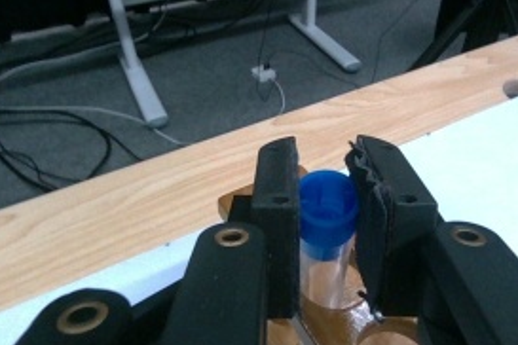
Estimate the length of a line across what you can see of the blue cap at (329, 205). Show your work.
Real size: about 2.0 cm
Opposite edges: (329, 171), (329, 258)
Size in the image = 258 - 171 = 87 px
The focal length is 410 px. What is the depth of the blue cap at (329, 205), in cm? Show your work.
Distance = focal length * real size / size in the image = 410 * 2.0 / 87 = 9.4 cm
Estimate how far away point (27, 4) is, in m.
1.664
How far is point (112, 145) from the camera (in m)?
1.248
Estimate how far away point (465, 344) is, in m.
0.066
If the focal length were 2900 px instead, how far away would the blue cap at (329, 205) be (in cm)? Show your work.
Distance = focal length * real size / size in the image = 2900 * 2.0 / 87 = 66.7 cm
